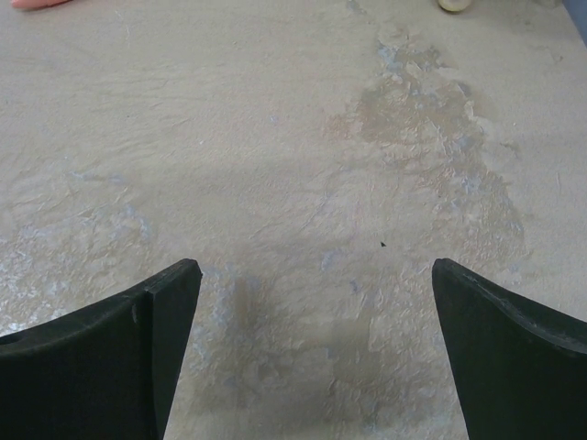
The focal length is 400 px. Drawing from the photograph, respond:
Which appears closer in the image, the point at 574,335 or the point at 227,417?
the point at 574,335

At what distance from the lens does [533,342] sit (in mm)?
77

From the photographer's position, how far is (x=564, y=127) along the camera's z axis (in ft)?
0.791

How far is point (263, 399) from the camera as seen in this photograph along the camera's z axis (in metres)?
0.165

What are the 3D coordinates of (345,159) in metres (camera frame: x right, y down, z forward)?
(0.028, -0.033, 0.216)

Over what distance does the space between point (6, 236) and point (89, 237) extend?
34mm

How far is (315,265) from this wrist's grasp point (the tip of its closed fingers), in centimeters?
4.2

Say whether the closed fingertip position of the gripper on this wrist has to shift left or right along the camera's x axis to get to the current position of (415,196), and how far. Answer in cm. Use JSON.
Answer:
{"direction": "right", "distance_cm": 5.8}

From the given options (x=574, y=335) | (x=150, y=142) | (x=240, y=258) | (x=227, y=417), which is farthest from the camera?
(x=150, y=142)

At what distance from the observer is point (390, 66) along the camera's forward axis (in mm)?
246

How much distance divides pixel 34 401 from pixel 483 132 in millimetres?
243

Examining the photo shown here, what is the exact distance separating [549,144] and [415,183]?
0.321 ft

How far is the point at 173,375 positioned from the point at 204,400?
45 mm

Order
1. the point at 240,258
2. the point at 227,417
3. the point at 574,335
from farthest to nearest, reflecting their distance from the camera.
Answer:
1. the point at 240,258
2. the point at 227,417
3. the point at 574,335

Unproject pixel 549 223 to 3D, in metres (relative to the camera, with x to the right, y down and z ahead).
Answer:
(0.143, 0.002, 0.212)

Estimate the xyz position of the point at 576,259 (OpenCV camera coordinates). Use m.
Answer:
(0.154, 0.022, 0.205)

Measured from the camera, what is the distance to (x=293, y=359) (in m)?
0.173

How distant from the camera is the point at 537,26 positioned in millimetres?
277

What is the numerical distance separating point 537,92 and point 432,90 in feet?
0.244

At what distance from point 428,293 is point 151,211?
13.9cm

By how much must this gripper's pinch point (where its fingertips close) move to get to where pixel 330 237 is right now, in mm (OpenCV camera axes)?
(10, -9, 48)

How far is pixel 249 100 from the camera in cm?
22.5

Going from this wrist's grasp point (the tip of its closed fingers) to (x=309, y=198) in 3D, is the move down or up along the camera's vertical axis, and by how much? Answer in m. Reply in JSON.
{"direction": "up", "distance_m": 0.029}

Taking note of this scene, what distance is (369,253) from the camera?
0.642ft

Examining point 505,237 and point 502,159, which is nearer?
point 505,237

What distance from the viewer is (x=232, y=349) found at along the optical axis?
172mm

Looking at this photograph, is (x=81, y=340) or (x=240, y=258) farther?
(x=240, y=258)
